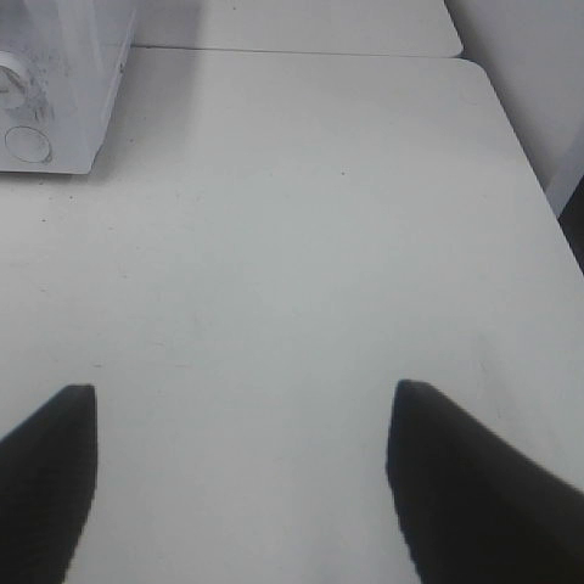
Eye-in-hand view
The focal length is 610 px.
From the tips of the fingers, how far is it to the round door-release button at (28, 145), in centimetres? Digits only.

43.4

